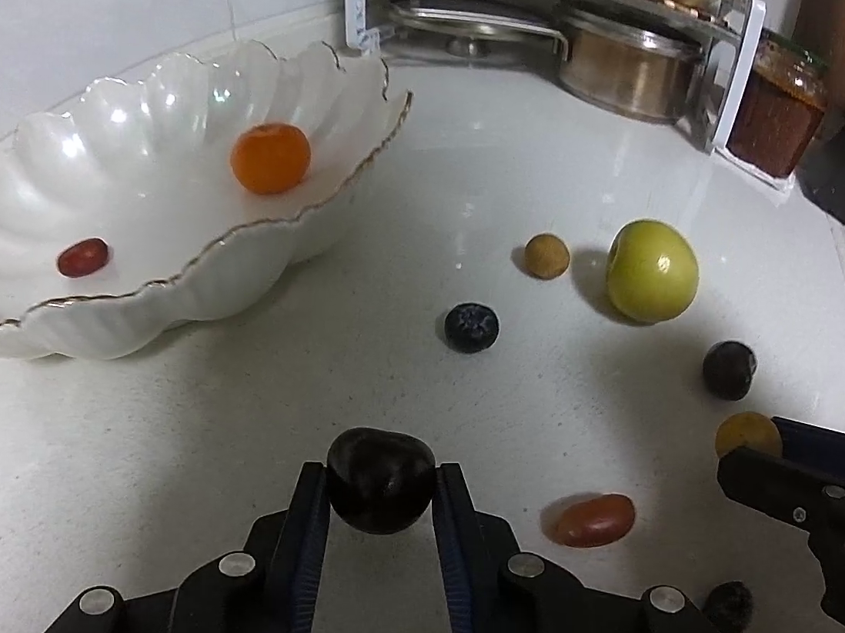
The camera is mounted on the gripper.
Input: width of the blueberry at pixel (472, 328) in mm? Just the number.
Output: 23
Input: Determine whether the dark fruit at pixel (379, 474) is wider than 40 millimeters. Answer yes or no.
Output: no
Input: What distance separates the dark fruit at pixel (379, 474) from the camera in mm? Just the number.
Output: 109
